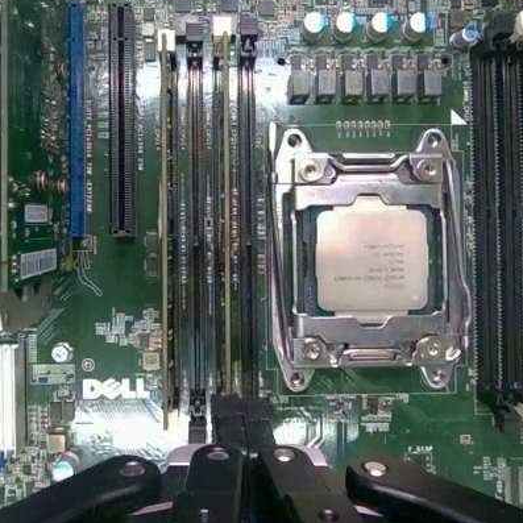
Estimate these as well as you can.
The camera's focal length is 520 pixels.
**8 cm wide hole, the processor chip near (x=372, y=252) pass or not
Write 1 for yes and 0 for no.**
1

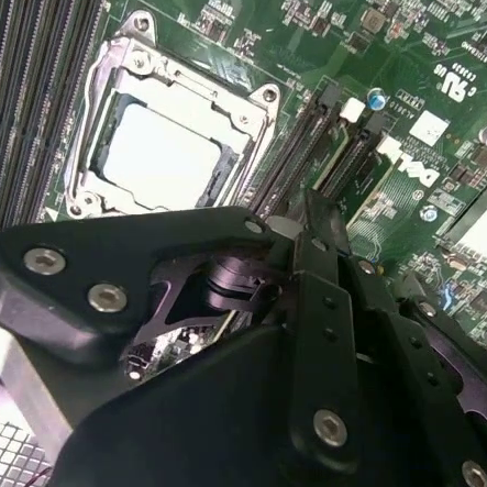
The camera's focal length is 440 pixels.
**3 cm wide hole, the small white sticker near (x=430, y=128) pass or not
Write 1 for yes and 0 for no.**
1

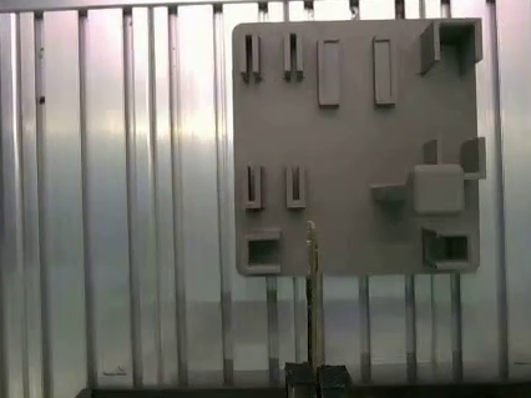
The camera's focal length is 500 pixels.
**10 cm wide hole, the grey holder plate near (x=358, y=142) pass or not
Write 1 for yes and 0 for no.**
0

